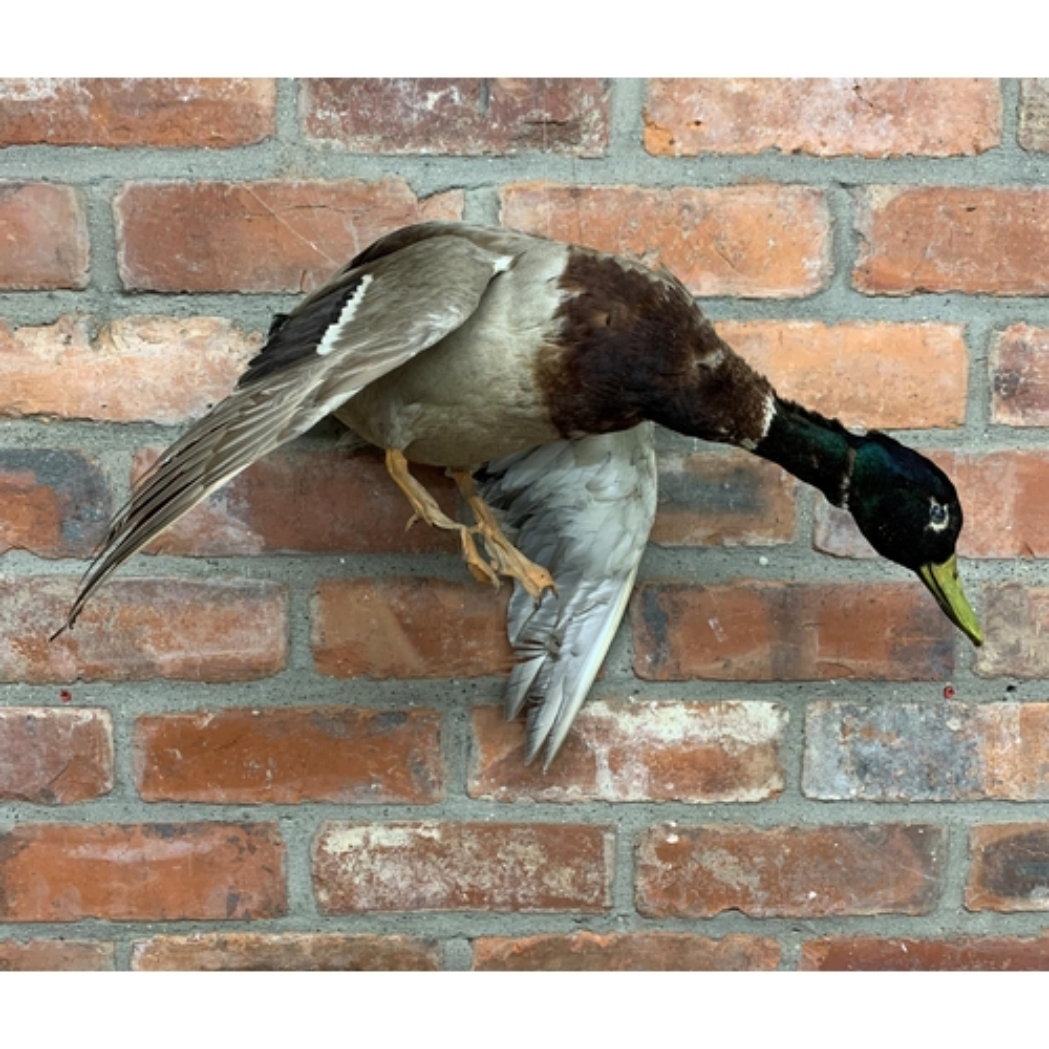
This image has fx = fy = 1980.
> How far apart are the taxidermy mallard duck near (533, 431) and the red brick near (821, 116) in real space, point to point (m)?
Best guess: 0.28 m.
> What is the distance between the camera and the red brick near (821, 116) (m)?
The red brick near (821, 116) sits about 1.21 m away.
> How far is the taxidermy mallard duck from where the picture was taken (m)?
That's 1.13 m.
